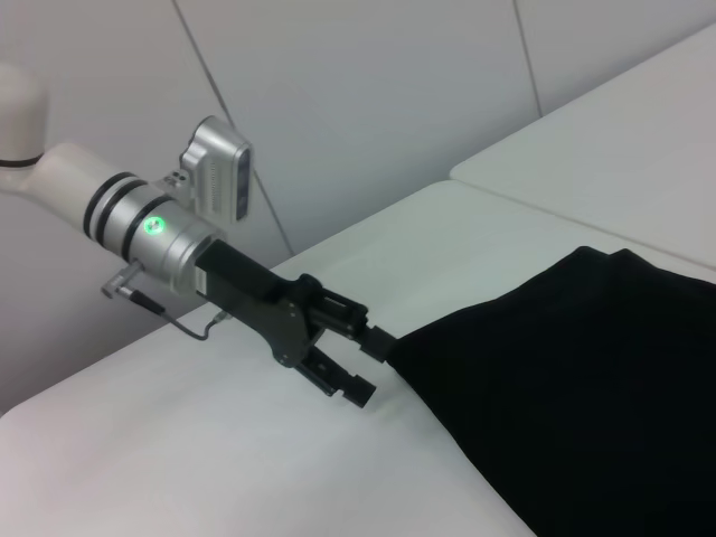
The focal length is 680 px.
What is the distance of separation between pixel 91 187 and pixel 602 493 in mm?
387

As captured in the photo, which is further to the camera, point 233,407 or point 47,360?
point 47,360

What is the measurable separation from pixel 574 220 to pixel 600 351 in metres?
0.21

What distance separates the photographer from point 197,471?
0.54 metres

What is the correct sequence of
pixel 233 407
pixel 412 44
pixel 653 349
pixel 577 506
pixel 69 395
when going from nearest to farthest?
pixel 577 506, pixel 653 349, pixel 233 407, pixel 69 395, pixel 412 44

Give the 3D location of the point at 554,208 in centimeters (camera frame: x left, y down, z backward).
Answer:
(-19.4, -6.4, -69.5)

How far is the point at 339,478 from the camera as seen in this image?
47.2 cm

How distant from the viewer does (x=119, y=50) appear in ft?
2.45

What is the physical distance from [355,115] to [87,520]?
1.831ft

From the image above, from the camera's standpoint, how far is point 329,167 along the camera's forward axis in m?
0.88

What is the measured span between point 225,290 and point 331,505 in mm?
163

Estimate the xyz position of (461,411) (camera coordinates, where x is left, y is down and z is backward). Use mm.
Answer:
(-69, 100, -482)

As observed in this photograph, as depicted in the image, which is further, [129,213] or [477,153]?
[477,153]

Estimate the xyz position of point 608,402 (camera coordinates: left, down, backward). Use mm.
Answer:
(-156, 84, -437)

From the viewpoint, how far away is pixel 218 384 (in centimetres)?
63.7

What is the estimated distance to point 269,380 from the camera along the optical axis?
2.002 feet

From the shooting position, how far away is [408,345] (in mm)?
568

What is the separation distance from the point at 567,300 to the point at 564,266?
53 mm

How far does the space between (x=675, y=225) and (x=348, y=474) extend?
35.3 cm

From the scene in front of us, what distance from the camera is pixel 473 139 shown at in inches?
37.32

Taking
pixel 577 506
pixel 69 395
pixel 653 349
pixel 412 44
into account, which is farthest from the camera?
pixel 412 44

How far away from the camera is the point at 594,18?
952 millimetres

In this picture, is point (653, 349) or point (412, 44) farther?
point (412, 44)
